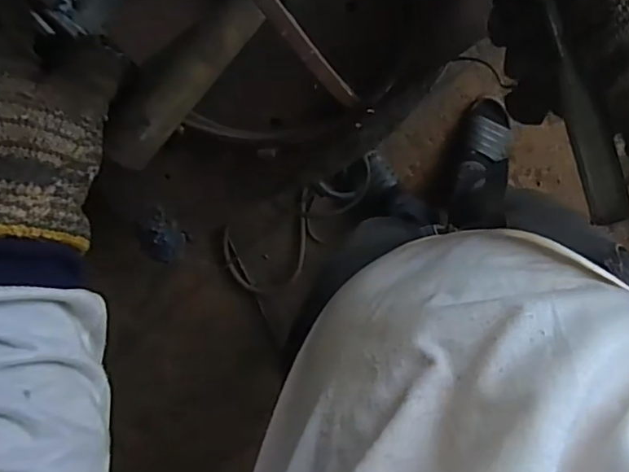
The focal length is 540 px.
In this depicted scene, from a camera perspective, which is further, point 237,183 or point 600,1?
point 237,183

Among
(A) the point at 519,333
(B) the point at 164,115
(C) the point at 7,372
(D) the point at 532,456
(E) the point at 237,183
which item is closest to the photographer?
(D) the point at 532,456

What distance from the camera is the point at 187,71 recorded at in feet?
1.096

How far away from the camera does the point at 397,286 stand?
0.303m

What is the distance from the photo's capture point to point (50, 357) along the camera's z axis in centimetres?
30.9

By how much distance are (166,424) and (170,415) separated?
2.4cm

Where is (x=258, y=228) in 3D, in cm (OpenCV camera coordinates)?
(-12.1, -2.2, 129.9)

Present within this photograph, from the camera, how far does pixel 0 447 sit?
11.19 inches

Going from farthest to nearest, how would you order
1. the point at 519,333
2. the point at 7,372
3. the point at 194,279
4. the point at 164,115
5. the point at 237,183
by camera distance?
the point at 194,279 > the point at 237,183 > the point at 164,115 > the point at 7,372 > the point at 519,333

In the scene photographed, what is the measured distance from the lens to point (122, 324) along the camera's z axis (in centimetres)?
144.0

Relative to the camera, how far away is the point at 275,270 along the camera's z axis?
1.343 meters

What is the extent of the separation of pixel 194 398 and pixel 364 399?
54.25 inches

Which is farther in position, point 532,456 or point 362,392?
point 362,392

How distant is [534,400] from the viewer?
19.1 centimetres

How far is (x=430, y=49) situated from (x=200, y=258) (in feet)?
3.458

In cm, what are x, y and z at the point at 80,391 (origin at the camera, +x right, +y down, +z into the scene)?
(-12.3, 8.2, 32.4)

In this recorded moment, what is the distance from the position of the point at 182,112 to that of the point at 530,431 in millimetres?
277

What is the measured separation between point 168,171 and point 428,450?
0.279m

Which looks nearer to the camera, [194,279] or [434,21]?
[434,21]

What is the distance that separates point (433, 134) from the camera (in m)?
1.192

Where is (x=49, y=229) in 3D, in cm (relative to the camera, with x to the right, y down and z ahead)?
(-14.0, -0.5, 31.9)

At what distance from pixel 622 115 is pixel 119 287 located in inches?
50.16

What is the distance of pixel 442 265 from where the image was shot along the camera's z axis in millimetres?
300
